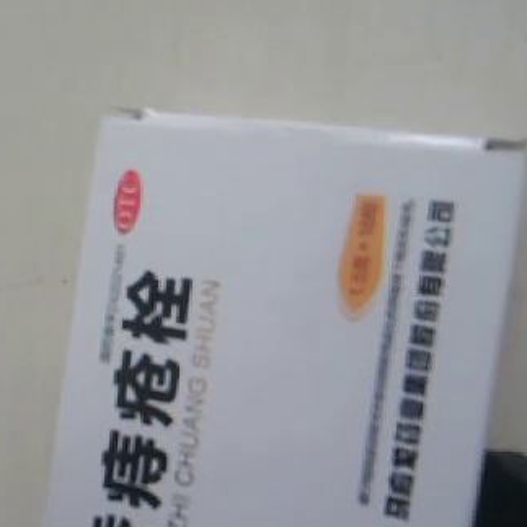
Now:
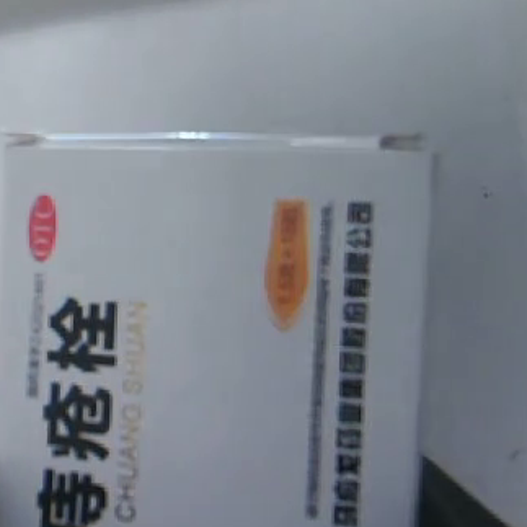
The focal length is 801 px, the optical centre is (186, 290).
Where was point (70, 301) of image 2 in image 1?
moved
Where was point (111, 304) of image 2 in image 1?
moved
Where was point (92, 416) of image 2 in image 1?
moved
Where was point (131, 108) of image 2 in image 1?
out of view
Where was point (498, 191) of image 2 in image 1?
out of view
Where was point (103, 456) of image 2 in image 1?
moved
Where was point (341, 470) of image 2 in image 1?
moved
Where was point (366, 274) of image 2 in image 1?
moved
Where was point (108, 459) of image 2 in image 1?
moved
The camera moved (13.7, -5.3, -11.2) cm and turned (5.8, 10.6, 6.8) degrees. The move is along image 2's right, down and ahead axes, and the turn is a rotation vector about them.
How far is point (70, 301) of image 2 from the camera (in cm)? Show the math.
In image 1: it moved, so can't triangulate
Depth by eye ≈ 11.2 cm
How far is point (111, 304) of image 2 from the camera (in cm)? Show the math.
In image 1: it moved, so can't triangulate
Depth by eye ≈ 11.0 cm
